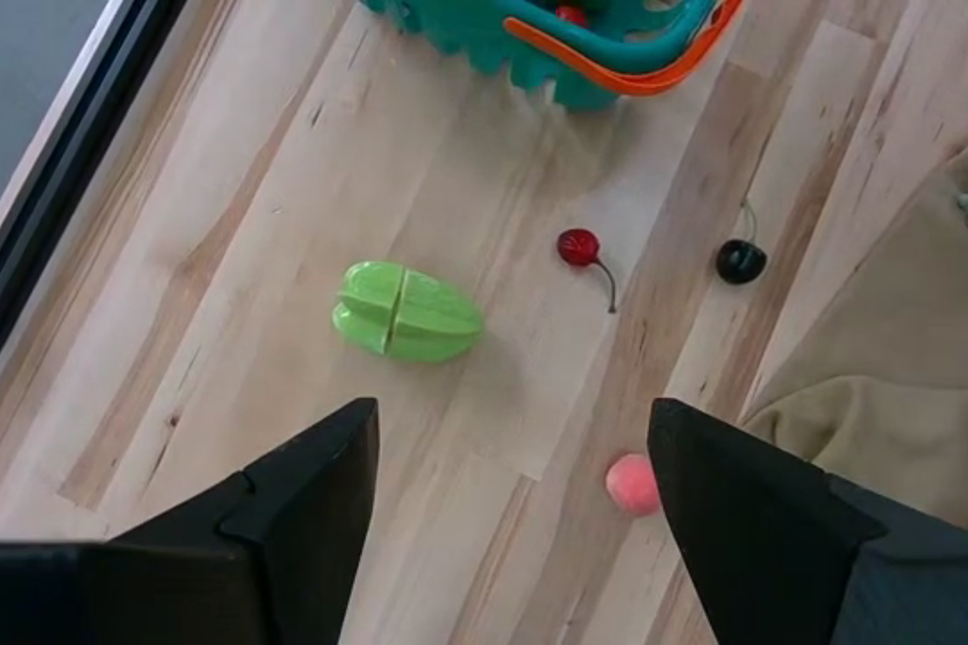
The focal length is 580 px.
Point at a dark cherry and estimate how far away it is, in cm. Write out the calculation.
Location: (743, 260)
Endpoints: (719, 249), (758, 275)
Size in pixels = sqrt((758 - 719)^2 + (275 - 249)^2) = 47 px
Real size ≈ 2.5 cm
Depth = focal length * real size / size in pixels = 580 * 2.5 / 47 = 30.9 cm
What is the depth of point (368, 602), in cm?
32.1
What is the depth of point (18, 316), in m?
0.34
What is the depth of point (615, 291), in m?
0.34
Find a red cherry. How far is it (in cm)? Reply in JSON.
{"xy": [579, 244], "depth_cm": 32.5}
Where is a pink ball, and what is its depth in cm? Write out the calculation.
Location: (631, 482)
Endpoints: (622, 458), (642, 517)
Size in pixels = sqrt((642 - 622)^2 + (517 - 458)^2) = 62 px
Real size ≈ 3.3 cm
Depth = focal length * real size / size in pixels = 580 * 3.3 / 62 = 30.9 cm
